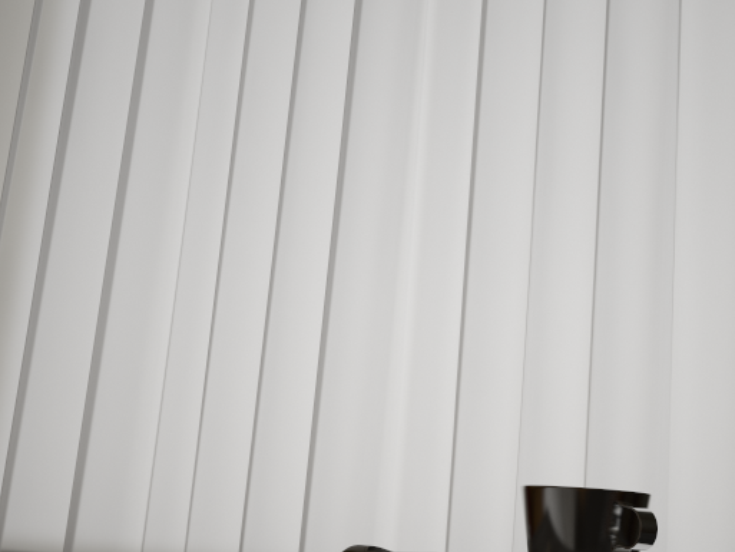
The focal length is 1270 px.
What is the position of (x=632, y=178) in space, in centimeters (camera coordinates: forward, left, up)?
(194, -41, 15)

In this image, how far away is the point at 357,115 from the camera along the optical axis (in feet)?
6.97

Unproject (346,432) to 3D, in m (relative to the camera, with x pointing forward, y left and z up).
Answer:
(2.02, 0.03, -0.25)

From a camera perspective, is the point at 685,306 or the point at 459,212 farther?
the point at 459,212

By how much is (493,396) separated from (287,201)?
1.59ft

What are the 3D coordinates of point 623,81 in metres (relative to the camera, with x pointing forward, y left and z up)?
(1.97, -0.40, 0.31)

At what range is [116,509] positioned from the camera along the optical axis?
7.07 ft

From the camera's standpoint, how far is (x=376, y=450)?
2001 mm

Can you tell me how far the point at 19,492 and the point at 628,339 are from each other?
107cm

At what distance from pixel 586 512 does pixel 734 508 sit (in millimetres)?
988

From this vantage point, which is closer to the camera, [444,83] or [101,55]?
[444,83]

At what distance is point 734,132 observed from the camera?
75.1 inches

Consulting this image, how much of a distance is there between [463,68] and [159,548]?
934 mm

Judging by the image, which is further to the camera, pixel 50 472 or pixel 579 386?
pixel 50 472

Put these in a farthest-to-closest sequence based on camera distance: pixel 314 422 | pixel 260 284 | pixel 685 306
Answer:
pixel 260 284
pixel 314 422
pixel 685 306

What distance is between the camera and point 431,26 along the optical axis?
215 cm

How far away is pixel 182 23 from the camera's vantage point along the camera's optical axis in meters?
2.31

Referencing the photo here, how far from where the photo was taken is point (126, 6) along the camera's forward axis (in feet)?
7.85

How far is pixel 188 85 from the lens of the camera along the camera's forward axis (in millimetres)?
2311

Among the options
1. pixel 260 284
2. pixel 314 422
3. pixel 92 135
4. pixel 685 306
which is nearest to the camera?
pixel 685 306

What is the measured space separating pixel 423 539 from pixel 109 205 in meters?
0.85

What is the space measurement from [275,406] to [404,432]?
218mm

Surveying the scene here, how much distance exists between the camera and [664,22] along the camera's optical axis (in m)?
1.96
